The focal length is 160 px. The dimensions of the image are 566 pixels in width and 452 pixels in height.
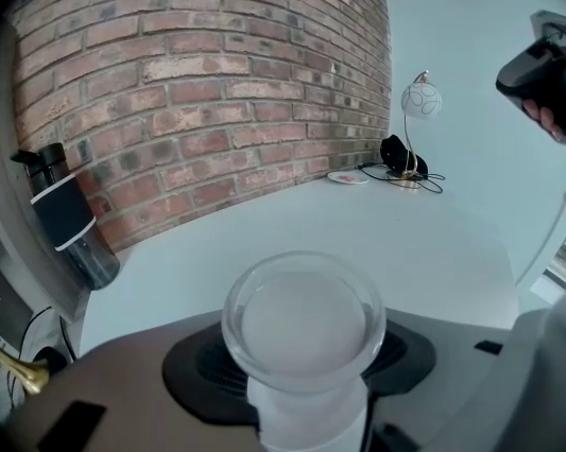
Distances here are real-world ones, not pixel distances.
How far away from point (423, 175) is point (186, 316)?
85.5 cm

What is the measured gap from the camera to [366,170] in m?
0.642

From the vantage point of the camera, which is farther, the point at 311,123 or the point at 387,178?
the point at 387,178

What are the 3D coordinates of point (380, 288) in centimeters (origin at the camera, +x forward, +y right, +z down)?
(16.8, 12.0, 7.8)

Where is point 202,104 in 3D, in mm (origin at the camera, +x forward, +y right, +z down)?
(276, -175, -254)

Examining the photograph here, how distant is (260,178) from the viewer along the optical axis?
0.432 metres

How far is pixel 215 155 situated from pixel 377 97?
78.8 centimetres

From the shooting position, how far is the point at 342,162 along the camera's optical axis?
0.603 m

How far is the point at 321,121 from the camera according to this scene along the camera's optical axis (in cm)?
46.3

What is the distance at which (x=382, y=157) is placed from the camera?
63.9 centimetres

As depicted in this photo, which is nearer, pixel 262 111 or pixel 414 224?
pixel 414 224

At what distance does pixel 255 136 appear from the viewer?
374mm

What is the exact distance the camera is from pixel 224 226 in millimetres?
329

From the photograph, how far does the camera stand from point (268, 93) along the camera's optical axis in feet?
1.111

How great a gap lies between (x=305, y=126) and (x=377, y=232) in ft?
1.246

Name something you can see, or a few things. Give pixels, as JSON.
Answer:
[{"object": "cup", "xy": [304, 329]}]

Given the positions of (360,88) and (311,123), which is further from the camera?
(360,88)

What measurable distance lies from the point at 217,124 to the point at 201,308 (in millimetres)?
354
